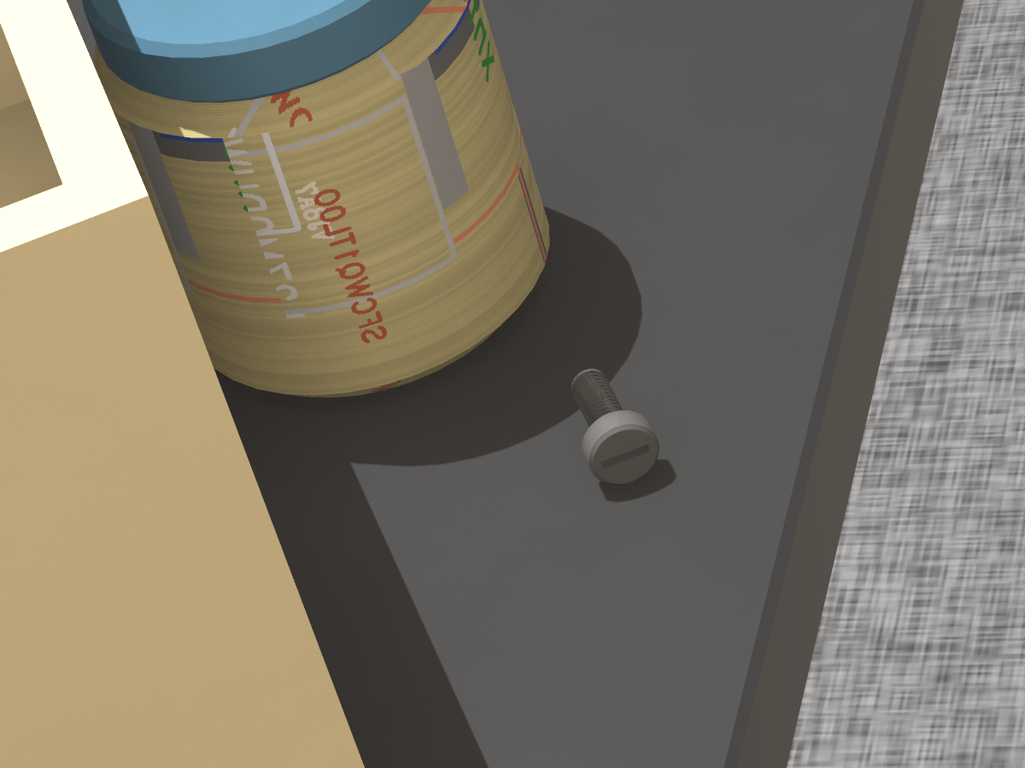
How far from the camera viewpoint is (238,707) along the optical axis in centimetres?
57.4

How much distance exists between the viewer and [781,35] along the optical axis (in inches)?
35.62

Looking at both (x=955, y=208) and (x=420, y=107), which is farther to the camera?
(x=955, y=208)

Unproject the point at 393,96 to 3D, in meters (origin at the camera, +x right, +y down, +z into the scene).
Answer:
(-0.025, -0.059, 0.791)

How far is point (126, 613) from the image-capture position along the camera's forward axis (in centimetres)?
55.8

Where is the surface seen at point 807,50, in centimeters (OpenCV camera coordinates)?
(6.9, -7.8, 89.7)

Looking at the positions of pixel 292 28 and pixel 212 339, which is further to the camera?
pixel 212 339

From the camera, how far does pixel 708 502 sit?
0.783m

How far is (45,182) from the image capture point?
92.7cm

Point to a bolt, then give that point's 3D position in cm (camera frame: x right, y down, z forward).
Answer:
[612, 432], at (2.1, 1.0, 78.4)

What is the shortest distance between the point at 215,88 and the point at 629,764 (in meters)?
0.166

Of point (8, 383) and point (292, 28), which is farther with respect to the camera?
point (292, 28)

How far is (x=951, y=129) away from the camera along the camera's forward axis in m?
1.963

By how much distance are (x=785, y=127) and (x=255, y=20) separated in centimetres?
14.9

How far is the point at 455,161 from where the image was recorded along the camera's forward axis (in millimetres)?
809

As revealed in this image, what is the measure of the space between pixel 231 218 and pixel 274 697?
0.244 metres

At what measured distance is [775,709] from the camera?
2.470ft
